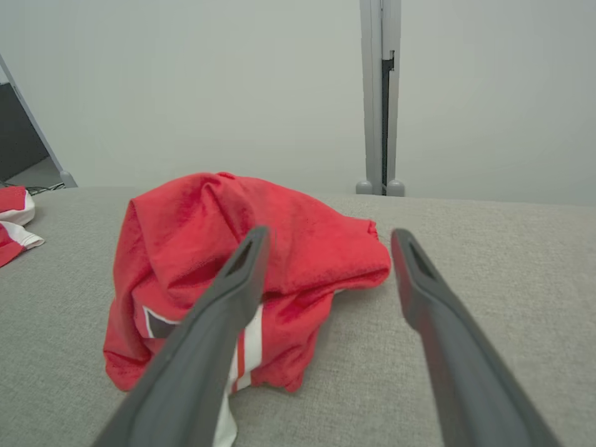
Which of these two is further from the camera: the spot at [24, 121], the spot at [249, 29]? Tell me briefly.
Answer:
The spot at [24, 121] lies farther out.
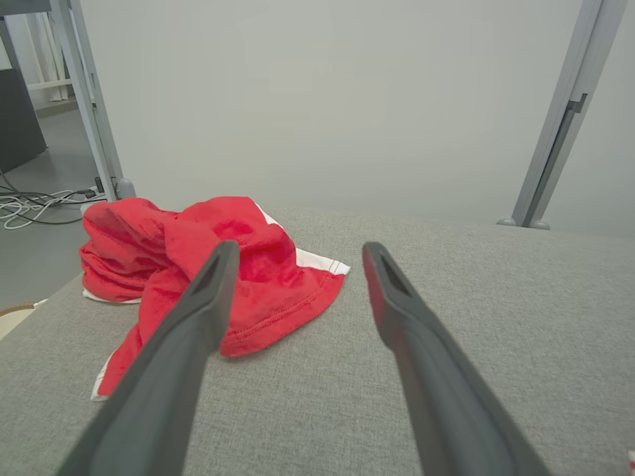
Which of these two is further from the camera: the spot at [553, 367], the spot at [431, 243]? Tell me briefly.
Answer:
The spot at [431, 243] lies farther out.
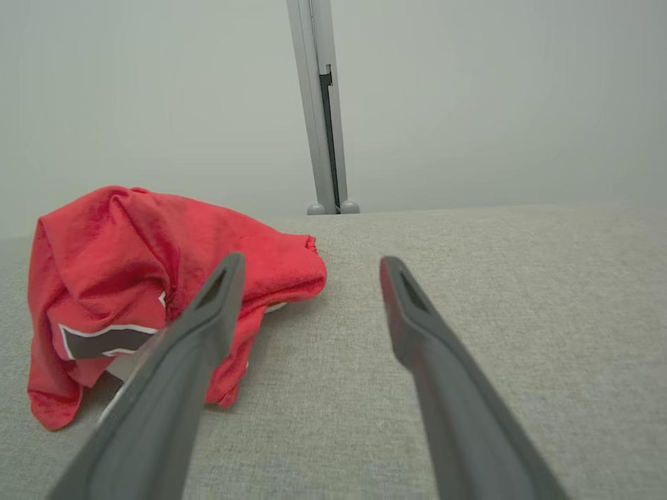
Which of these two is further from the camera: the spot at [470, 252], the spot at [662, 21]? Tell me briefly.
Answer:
The spot at [662, 21] lies farther out.
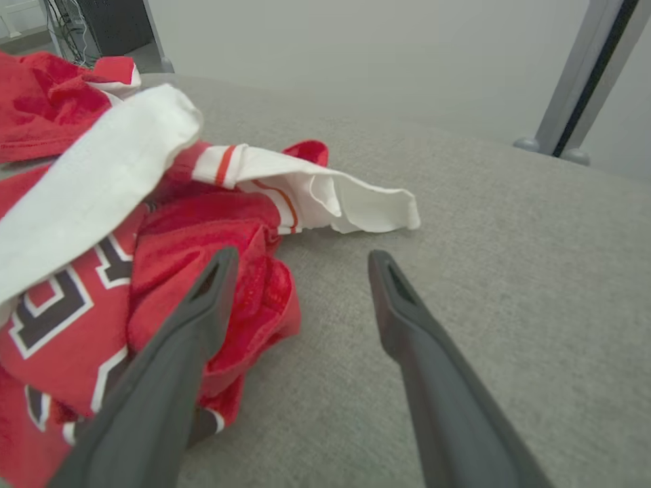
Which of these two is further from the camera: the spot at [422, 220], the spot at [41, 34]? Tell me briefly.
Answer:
The spot at [41, 34] lies farther out.
